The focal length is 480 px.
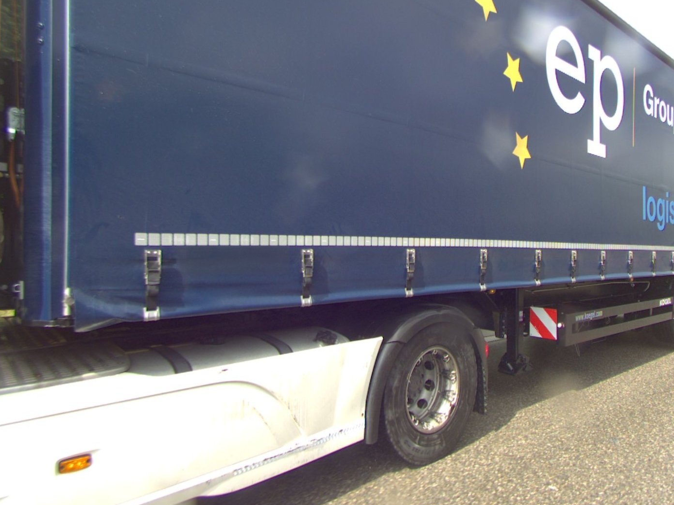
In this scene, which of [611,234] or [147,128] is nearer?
[147,128]

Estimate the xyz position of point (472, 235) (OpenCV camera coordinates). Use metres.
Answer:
(0.96, -0.12, 3.36)

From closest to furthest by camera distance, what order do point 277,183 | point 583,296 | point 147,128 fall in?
point 147,128 < point 277,183 < point 583,296

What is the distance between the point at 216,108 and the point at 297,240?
718mm

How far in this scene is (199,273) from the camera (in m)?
2.25

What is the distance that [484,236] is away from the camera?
346 centimetres

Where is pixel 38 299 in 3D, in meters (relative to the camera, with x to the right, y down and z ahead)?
(-1.12, 0.17, 1.86)

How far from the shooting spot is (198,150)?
2256 millimetres

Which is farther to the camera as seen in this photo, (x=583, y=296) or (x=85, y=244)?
(x=583, y=296)

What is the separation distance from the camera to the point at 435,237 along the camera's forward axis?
3.13m

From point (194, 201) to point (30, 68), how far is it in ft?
2.52

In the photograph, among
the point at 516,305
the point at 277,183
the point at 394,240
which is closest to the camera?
the point at 277,183

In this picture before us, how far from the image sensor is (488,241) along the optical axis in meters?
3.50

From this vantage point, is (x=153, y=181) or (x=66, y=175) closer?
(x=66, y=175)

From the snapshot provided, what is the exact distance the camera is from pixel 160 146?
216cm

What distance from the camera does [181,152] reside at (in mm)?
2184

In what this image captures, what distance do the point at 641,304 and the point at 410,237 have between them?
4.15m

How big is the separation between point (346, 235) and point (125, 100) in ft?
4.05

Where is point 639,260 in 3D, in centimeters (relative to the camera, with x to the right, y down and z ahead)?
(355, 9, 551)

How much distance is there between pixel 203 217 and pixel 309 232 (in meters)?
0.55

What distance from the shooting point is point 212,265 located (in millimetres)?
2272

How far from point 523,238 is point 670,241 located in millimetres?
3356

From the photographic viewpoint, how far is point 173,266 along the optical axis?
7.06ft
